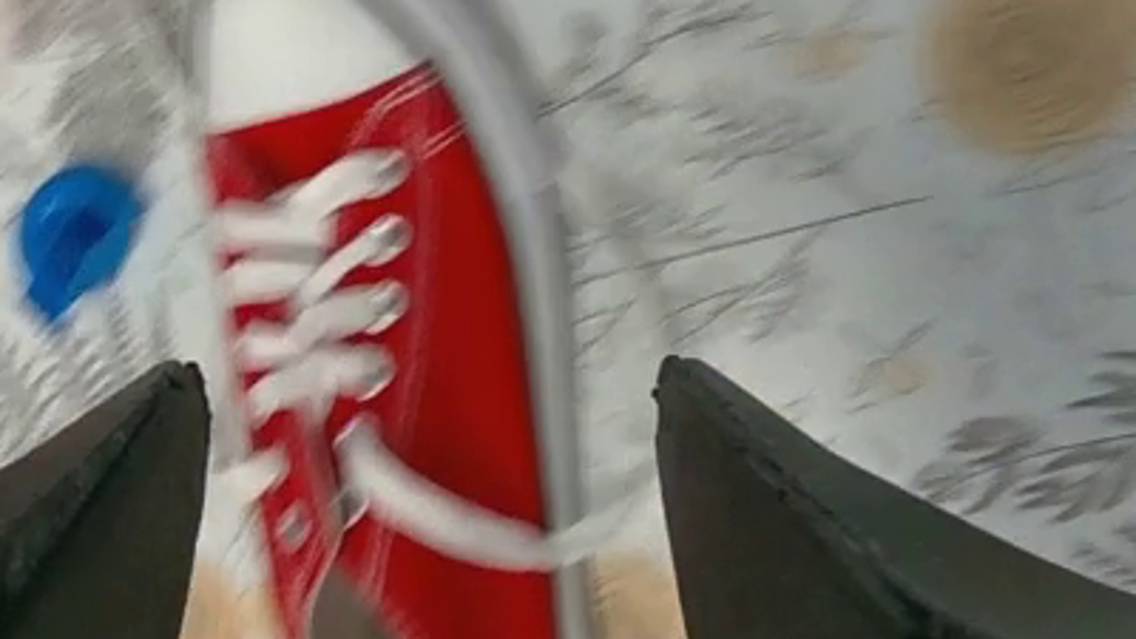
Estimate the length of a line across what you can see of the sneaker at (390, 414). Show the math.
Physical span ≈ 8.1 cm
Edge pixels: (247, 428), (572, 397)
Span in the image = √((572 − 247)² + (428 − 397)²) = 326 px
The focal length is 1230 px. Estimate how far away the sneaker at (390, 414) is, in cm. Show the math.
Depth = focal length × physical span ÷ span in the image = 1230 × 8.1 ÷ 326 = 30.6 cm
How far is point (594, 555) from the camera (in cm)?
32.2
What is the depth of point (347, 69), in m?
0.297
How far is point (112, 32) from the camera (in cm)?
38.5
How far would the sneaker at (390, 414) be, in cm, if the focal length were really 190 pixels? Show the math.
Depth = focal length × physical span ÷ span in the image = 190 × 8.1 ÷ 326 = 4.7 cm
